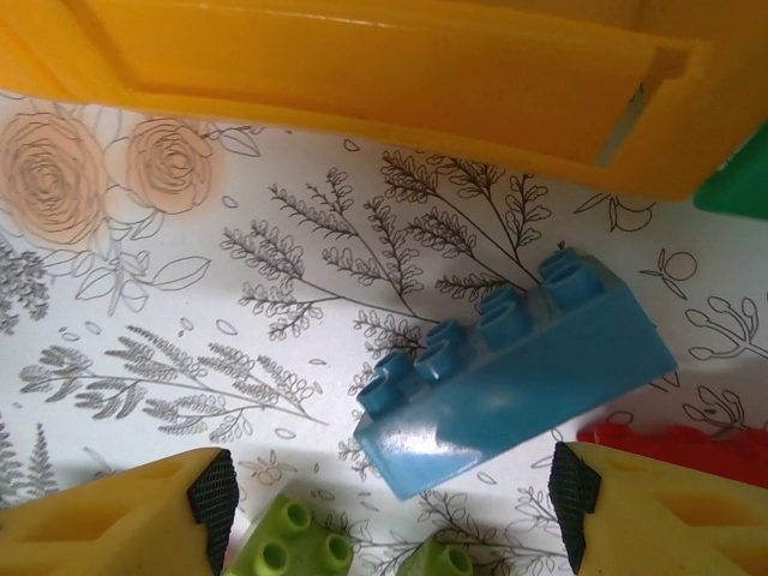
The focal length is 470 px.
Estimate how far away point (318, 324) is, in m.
0.132
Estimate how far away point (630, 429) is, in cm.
12.1
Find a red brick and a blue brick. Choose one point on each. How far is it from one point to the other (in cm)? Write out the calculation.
Red brick: at (672, 438), depth ≈ 11.6 cm
Blue brick: at (516, 372), depth ≈ 10.0 cm
Difference across the image ≈ 4.8 cm
Depth difference = 11.6 - 10.0 = 1.6 cm
Distance = √(difference across the image² + depth difference²) = √(4.8² + 1.6²) = 5.1 cm
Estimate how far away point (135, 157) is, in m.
0.131
